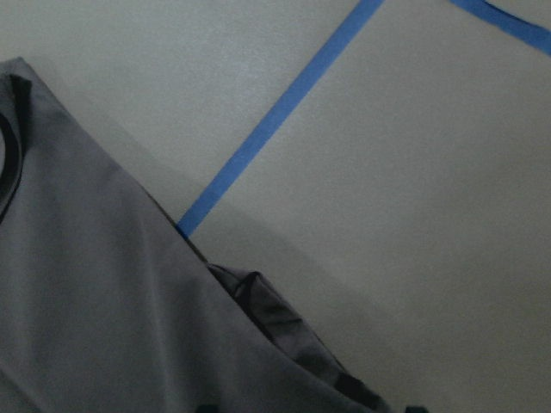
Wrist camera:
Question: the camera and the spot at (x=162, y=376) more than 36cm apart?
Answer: Nope.

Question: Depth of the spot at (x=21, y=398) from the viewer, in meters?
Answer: About 0.211m.

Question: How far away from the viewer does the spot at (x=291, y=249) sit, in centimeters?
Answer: About 18.9cm.

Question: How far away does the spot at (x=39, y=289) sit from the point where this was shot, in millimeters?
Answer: About 219mm.

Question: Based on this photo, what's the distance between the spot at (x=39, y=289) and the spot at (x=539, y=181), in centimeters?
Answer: About 25.3cm.

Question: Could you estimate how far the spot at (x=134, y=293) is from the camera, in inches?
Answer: About 7.9in.

